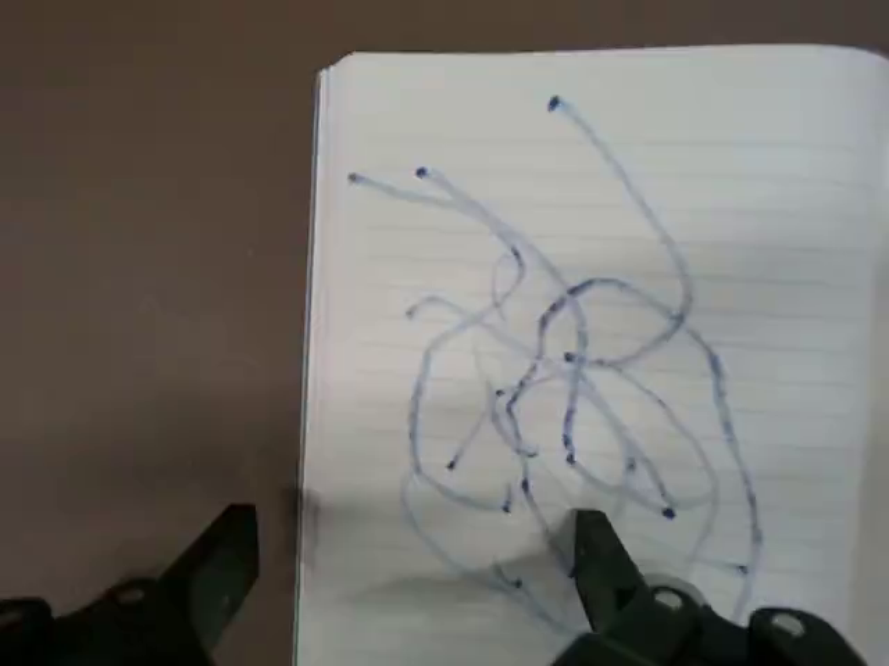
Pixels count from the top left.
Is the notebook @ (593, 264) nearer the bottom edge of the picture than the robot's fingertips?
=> No.
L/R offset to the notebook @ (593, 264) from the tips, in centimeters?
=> Right: 4.6 centimeters.
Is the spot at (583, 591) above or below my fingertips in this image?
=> Below.
